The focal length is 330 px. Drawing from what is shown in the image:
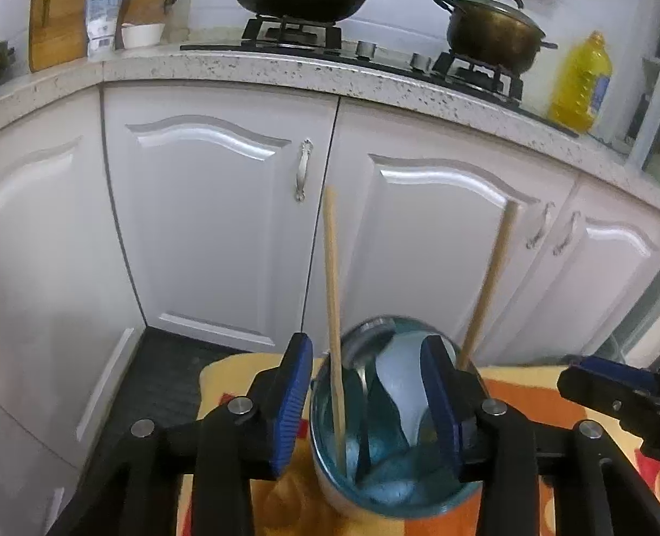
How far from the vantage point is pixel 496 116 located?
41.0 cm

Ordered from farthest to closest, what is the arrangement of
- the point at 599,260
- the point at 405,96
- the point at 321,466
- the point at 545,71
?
1. the point at 545,71
2. the point at 599,260
3. the point at 405,96
4. the point at 321,466

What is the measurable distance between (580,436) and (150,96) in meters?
0.639

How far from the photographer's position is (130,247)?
0.671m

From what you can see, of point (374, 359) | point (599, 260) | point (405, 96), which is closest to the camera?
point (374, 359)

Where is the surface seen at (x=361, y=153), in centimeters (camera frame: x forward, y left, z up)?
(50.1, -4.8, 18.0)

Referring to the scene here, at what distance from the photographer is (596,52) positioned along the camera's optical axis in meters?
0.581

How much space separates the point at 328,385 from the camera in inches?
7.01

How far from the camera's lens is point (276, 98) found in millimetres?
453

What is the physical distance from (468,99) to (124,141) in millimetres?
596

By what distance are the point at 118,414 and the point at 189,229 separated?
52.0 cm

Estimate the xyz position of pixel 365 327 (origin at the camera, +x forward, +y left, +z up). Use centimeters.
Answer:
(20.2, -2.2, -3.7)

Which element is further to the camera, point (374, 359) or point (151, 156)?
point (151, 156)

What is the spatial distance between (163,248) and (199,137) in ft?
0.903

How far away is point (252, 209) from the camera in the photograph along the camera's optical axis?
1.914 feet

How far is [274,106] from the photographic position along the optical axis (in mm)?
462

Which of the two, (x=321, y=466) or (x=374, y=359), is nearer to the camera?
(x=321, y=466)

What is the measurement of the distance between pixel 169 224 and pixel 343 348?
1.847 feet

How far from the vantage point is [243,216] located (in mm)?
594

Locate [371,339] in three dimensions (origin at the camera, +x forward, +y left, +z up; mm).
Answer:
(201, -25, -44)

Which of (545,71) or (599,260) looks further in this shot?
(545,71)

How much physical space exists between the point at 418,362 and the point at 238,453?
16.7 cm

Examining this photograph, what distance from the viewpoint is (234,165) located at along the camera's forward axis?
530 millimetres
